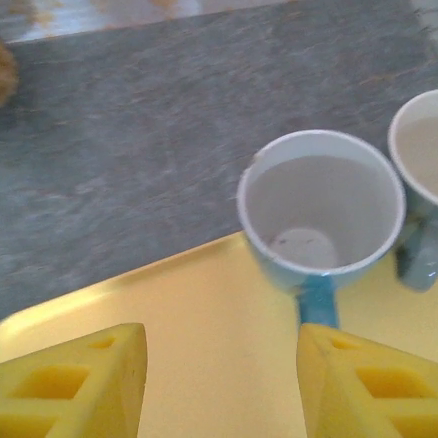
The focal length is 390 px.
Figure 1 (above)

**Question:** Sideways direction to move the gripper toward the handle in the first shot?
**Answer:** Right

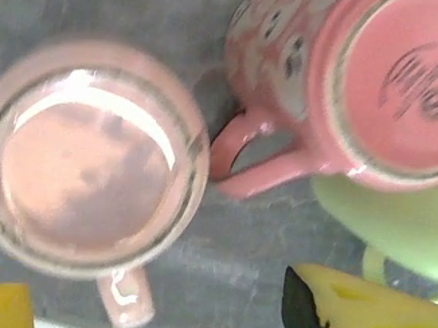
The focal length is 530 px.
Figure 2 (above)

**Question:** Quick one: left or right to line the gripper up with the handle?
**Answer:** Left

